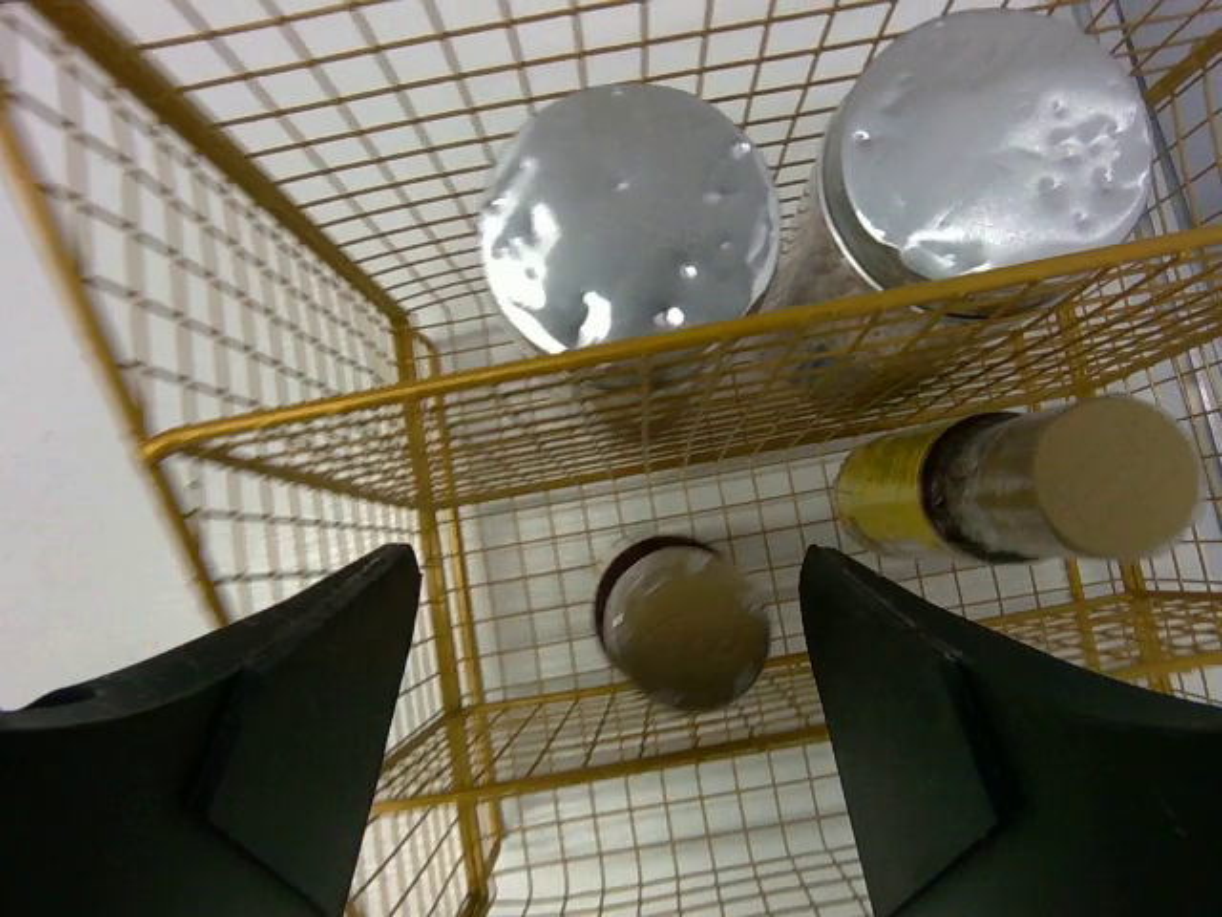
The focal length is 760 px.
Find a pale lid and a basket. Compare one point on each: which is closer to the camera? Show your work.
Pale lid: pixel (1117, 469), depth ≈ 12.7 cm
Basket: pixel (249, 180), depth ≈ 18.1 cm
Compare the depths: 12.7 < 18.1
Closer: pale lid
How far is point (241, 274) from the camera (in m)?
0.34
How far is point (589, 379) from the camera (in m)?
0.13
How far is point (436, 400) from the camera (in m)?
0.14
